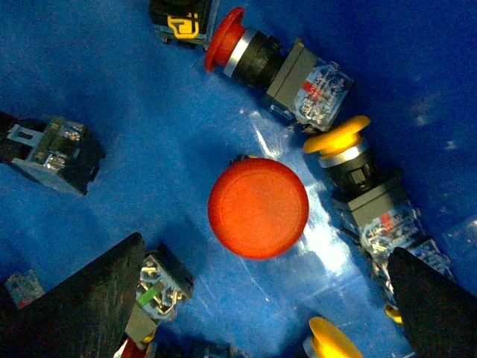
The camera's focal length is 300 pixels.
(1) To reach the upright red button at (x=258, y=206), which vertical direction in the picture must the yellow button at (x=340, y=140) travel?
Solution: down
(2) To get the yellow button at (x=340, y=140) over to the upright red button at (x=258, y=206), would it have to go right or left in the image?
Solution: left
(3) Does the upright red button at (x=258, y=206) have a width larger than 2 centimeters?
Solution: yes
